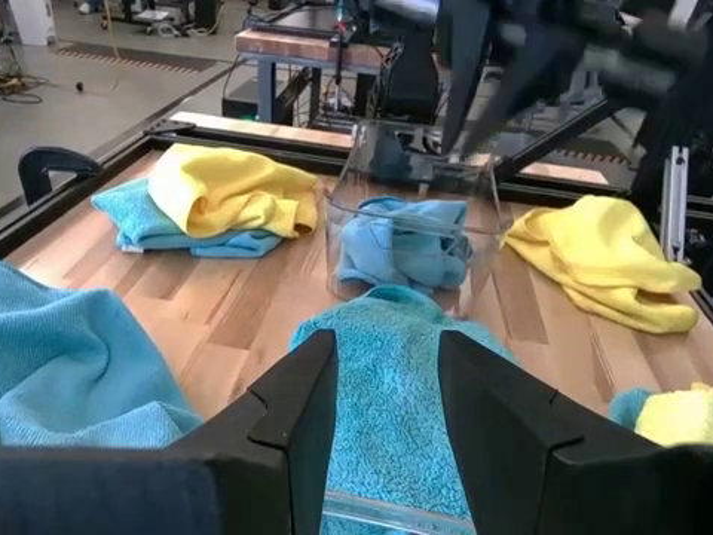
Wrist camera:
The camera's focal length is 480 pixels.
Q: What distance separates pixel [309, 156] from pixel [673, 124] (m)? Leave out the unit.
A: 0.495
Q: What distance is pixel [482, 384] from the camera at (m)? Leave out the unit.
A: 0.078
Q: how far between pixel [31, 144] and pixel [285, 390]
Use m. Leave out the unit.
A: 3.422
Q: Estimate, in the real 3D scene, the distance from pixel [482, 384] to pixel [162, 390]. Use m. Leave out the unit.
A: 0.302
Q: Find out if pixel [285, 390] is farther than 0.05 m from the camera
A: yes
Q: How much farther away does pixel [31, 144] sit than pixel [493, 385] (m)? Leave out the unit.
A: 2.732
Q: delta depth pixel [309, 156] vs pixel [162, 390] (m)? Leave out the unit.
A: 0.406
